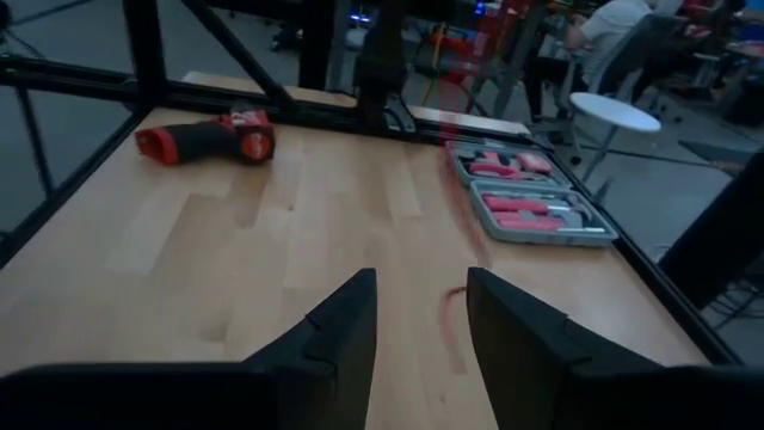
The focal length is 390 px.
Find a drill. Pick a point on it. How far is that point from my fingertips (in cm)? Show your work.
Where the fingertips would meet: pixel (423, 283), depth: about 10.9 cm
Drill: pixel (234, 136), depth: about 53.3 cm
Forward = object depth - fingertip depth = 53.3 - 10.9 = 42.4 cm
Right of the fingertips: about -21.8 cm
Down from the fingertips: about -12.9 cm
Distance = sqrt(forward^2 + right^2 + down^2) = sqrt(42.4^2 + (-21.8)^2 + (-12.9)^2) = 49.4 cm
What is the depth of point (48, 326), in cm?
31.2
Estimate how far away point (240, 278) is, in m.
0.392
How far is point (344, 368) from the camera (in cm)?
6.1
